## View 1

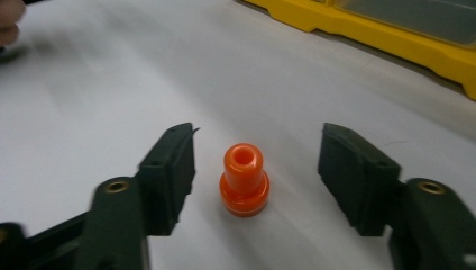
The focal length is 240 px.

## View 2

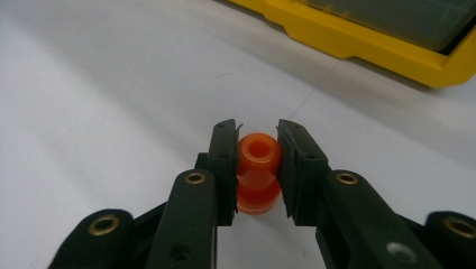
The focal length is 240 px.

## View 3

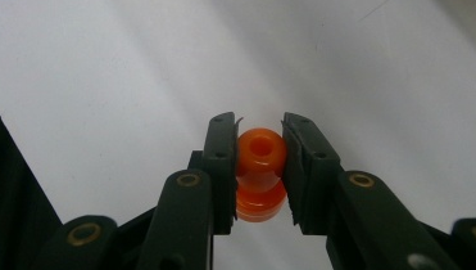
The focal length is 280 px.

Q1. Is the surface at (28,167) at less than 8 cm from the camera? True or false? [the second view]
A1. False

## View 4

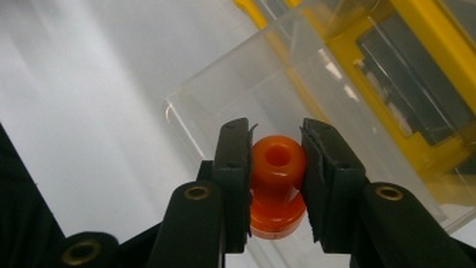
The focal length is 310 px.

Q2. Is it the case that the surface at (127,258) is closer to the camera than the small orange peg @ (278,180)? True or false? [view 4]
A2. True

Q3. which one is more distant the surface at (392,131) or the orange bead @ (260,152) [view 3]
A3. The surface at (392,131)

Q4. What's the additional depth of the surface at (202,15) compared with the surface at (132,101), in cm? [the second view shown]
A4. Approx. 6.1 cm

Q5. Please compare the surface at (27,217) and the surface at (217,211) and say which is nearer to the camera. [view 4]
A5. The surface at (217,211)

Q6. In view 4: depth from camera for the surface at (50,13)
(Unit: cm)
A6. Approx. 36.1 cm

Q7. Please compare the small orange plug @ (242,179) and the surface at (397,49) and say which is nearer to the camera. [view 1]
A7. The small orange plug @ (242,179)

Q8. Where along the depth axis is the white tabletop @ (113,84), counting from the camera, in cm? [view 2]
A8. Approx. 18.5 cm

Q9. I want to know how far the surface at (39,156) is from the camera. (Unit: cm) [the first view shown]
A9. Approx. 16.4 cm

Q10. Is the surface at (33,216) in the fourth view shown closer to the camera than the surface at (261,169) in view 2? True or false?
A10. False

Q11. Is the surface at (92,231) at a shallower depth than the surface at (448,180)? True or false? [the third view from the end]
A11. True

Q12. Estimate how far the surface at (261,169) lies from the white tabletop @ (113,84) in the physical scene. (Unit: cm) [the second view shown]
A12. Approx. 14.9 cm

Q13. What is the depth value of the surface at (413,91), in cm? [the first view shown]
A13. Approx. 18.0 cm

